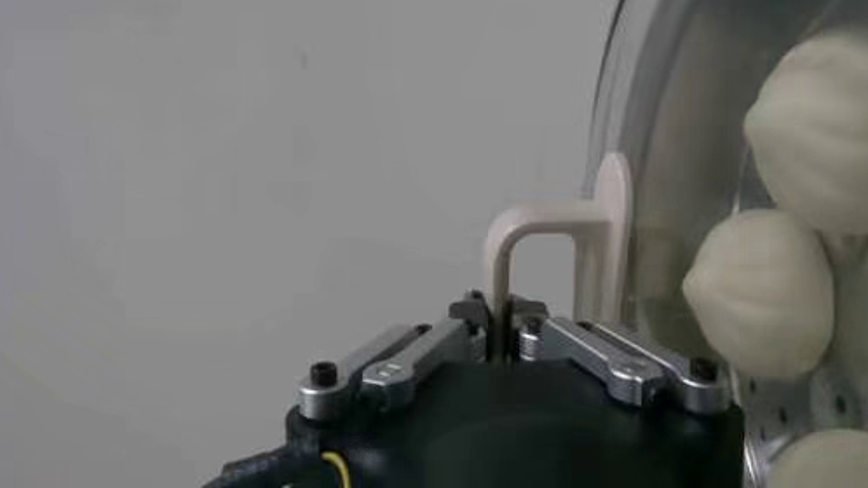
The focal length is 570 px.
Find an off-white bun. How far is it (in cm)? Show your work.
Pixel: (757, 288)
Edges: (701, 328), (827, 265)
Size in pixels = √((827 − 701)² + (328 − 265)²) = 141 px
Actual size ≈ 6.1 cm
Distance from the camera = focal length × actual size / size in pixels = 570 × 6.1 / 141 = 24.7 cm
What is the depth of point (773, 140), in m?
0.206
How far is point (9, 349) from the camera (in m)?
0.533
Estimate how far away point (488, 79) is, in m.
0.513
